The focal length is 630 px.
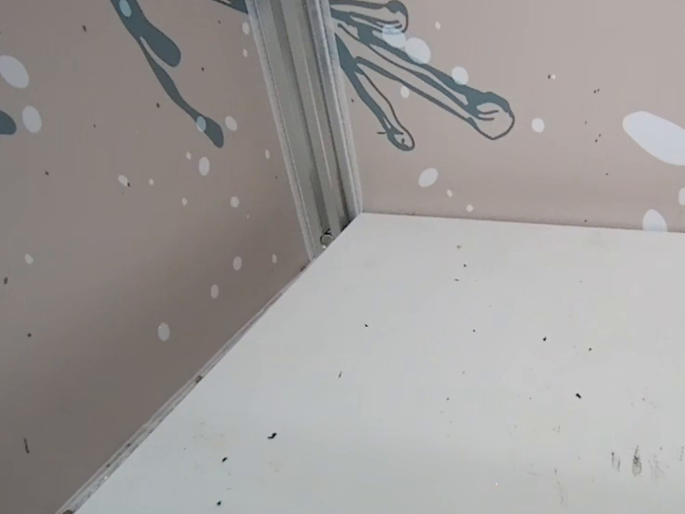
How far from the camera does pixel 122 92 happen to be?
409 millimetres

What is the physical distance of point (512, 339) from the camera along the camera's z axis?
0.34 meters

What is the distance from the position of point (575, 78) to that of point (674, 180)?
10.1 centimetres

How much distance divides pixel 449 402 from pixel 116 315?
0.671 feet

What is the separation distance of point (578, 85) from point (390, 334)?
224 millimetres

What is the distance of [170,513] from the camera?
0.29 m

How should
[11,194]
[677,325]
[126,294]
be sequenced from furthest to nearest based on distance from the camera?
[126,294] > [11,194] > [677,325]

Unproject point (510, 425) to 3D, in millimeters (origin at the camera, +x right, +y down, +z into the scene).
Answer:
(80, 75, 286)

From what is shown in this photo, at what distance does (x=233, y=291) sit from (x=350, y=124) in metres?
0.16

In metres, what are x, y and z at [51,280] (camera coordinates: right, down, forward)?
(-0.142, 0.014, 0.373)

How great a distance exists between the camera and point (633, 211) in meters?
0.46

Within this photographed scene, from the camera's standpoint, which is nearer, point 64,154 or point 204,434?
point 204,434

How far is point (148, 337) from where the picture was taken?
42.6 centimetres

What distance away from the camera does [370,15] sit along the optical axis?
50.0 cm

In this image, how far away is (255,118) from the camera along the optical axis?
50.7 cm

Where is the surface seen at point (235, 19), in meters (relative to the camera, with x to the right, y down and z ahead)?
(-0.065, -0.150, 0.488)

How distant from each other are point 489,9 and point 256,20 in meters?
0.17

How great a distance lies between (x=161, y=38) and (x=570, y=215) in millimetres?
297

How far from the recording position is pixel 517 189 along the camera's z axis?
1.622 ft

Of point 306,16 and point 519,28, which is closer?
point 519,28

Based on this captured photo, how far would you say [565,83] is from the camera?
17.64 inches

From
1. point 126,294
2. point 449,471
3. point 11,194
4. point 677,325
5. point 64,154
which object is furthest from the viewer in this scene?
point 126,294

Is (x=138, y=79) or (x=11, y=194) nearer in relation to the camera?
(x=11, y=194)
